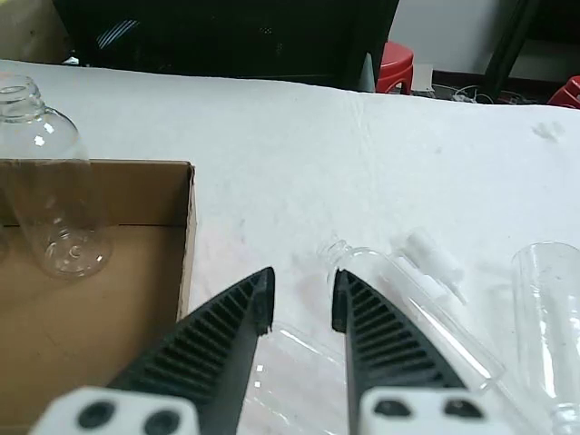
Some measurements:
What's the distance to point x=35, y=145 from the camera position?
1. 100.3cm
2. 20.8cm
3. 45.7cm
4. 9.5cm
2
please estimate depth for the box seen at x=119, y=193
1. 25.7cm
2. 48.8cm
1
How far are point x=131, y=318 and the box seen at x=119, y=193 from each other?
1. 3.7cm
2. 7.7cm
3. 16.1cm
2
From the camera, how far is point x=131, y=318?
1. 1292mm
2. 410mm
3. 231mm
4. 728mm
3
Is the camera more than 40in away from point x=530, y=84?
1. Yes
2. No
1
